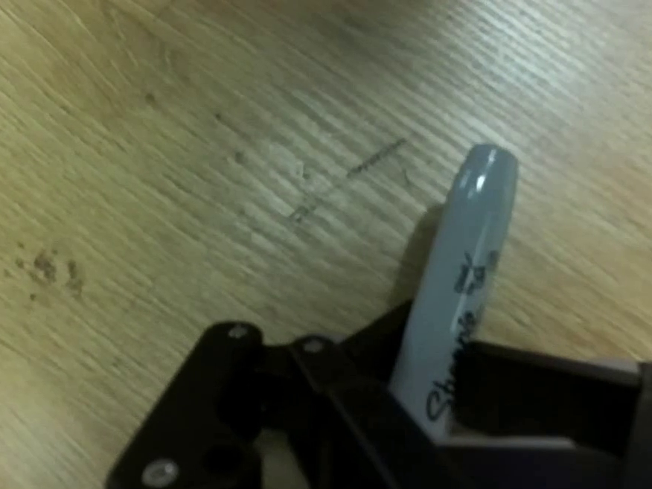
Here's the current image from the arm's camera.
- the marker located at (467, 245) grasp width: 1.7 cm.
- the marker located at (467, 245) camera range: 13.8 cm.
